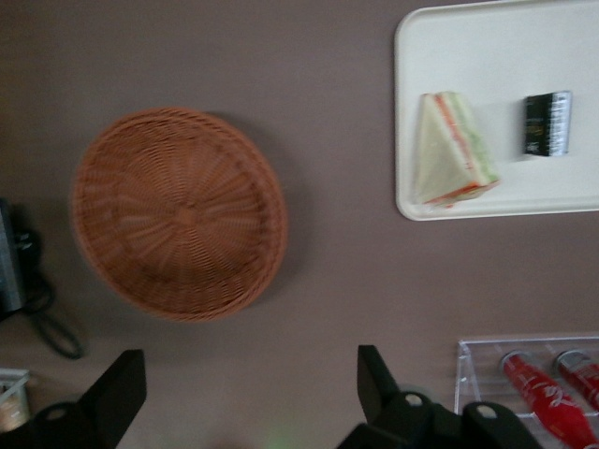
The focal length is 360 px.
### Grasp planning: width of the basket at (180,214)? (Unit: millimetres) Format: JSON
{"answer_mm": 292}

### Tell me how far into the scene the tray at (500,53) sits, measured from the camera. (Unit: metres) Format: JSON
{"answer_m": 0.451}

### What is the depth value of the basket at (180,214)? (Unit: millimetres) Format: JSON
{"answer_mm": 528}

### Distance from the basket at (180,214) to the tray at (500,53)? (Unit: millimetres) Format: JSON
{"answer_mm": 476}

